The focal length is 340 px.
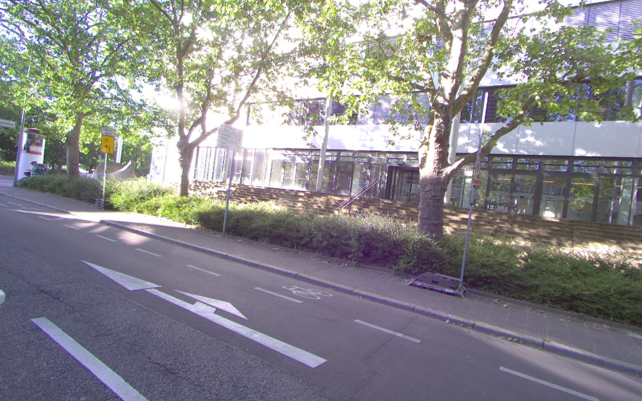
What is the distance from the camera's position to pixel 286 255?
933 cm

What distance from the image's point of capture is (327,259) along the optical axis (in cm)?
930

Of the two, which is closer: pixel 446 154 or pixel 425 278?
pixel 425 278

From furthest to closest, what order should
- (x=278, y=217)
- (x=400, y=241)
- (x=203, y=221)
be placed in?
1. (x=203, y=221)
2. (x=278, y=217)
3. (x=400, y=241)

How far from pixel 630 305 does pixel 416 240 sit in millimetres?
4087

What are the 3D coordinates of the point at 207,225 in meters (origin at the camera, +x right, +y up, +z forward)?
(-4.03, -0.86, 12.21)

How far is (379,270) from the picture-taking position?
8.48 metres

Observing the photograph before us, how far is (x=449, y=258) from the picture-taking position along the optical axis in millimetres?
8038

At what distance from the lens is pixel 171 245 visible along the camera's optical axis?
957 cm

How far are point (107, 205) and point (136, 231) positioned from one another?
18.2ft

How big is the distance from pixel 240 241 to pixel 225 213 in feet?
5.46

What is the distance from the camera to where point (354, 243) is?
28.1 ft

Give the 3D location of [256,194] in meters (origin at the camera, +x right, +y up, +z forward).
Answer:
(-4.08, 0.38, 21.58)

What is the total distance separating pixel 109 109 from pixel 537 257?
2314 cm

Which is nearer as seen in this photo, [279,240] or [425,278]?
[425,278]

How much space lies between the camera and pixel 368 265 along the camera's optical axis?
8710mm

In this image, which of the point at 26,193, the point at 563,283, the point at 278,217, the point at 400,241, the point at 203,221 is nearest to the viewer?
the point at 563,283

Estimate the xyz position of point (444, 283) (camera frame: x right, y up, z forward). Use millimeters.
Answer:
(2589, -1674, 7087)

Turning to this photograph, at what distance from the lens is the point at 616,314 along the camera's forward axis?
614 cm

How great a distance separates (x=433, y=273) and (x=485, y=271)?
3.95ft

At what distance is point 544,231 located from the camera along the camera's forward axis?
13251mm

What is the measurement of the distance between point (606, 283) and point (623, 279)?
0.36m

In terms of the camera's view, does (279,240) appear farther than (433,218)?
Yes
